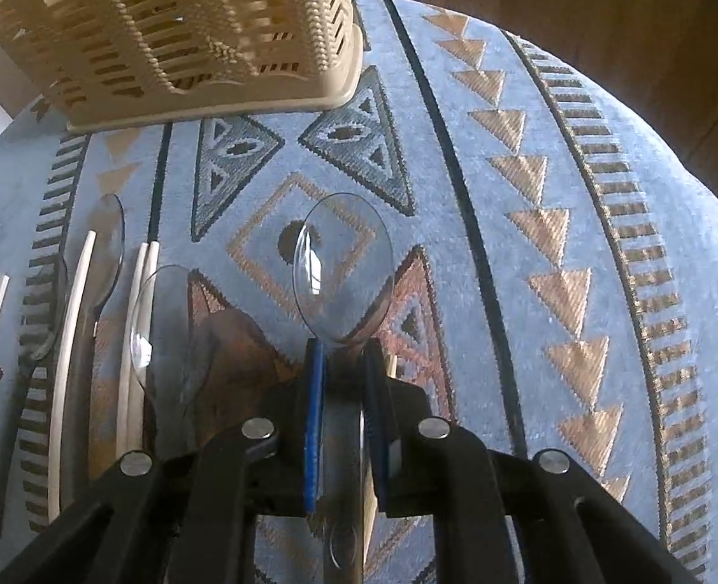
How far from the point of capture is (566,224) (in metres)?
0.141

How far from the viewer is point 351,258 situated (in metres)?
0.144

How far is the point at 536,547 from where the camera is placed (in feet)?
0.197

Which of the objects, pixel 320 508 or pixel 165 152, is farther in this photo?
pixel 165 152

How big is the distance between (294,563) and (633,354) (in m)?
0.145

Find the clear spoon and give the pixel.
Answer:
(343, 266)

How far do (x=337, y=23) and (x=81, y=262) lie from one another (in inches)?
6.00

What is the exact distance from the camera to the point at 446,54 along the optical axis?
0.567 ft

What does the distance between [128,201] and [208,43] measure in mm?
84

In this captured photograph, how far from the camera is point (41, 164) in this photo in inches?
7.06

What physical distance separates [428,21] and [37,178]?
257 mm

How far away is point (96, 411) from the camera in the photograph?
131 mm

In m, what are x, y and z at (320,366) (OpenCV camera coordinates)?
(-0.011, 0.021, 0.108)

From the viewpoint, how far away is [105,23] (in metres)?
0.109

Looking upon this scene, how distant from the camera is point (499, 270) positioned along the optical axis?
0.453 feet

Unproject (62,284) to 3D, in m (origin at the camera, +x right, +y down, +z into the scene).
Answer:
(-0.144, 0.000, 0.151)

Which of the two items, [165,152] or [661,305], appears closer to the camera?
[661,305]

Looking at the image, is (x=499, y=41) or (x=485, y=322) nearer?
(x=485, y=322)
